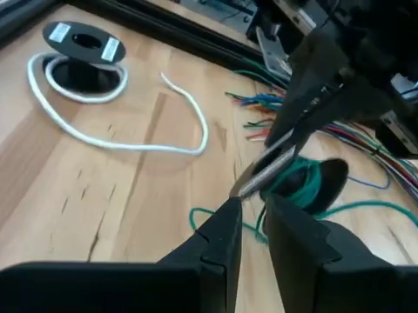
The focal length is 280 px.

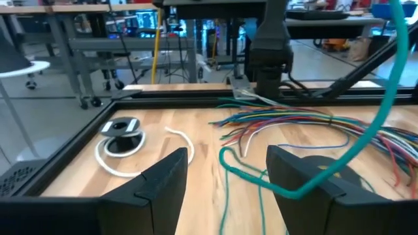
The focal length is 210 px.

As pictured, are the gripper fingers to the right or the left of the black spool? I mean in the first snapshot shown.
right
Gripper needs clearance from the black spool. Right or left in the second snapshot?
right
